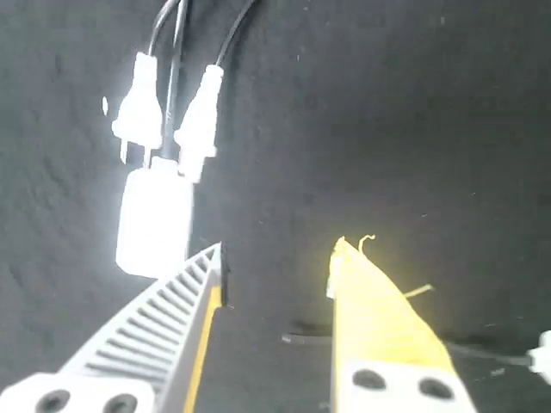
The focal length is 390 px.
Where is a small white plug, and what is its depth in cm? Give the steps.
Location: (195, 133)
Edges: (191, 180), (201, 82)
Apparent span = √((201 - 191)² + (180 - 82)²) = 99 px
Real span ≈ 4.8 cm
Depth = focal length × real span / apparent span = 390 × 4.8 / 99 = 18.9 cm
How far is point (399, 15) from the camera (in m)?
0.181
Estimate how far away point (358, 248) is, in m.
0.201
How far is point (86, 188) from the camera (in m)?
0.206
